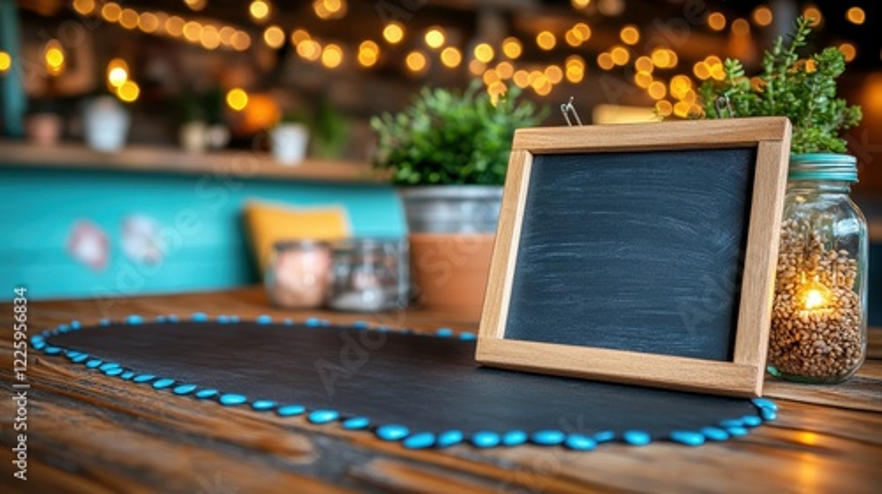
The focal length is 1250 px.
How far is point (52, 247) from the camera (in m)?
2.653
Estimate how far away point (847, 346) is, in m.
0.980
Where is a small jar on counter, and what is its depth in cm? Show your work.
Pixel: (369, 276)
Opposite edges: (328, 297), (406, 258)
Span in pixels = sqrt((406 - 328)**2 + (297 - 258)**2) = 87 px
Actual span ~ 10.1 cm
Distance from the camera = focal length * actual span / span in pixels = 1250 * 10.1 / 87 = 145.1 cm
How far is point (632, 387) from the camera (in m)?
0.949
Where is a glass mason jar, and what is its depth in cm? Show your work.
Pixel: (819, 274)
Opposite edges: (815, 381), (824, 154)
Span in pixels = sqrt((824 - 815)**2 + (381 - 154)**2) = 227 px
Actual span ~ 18.0 cm
Distance from the camera = focal length * actual span / span in pixels = 1250 * 18.0 / 227 = 99.1 cm
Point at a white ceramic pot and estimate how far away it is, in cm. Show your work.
Pixel: (106, 124)
Opposite edges: (104, 96), (108, 150)
Span in pixels = sqrt((108 - 104)**2 + (150 - 96)**2) = 54 px
Actual span ~ 11.6 cm
Distance from the camera = focal length * actual span / span in pixels = 1250 * 11.6 / 54 = 268.5 cm
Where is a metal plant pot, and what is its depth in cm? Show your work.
Pixel: (452, 209)
Opposite edges: (404, 209), (498, 209)
Span in pixels = 498 - 404 = 94 px
Actual span ~ 10.5 cm
Distance from the camera = focal length * actual span / span in pixels = 1250 * 10.5 / 94 = 139.6 cm
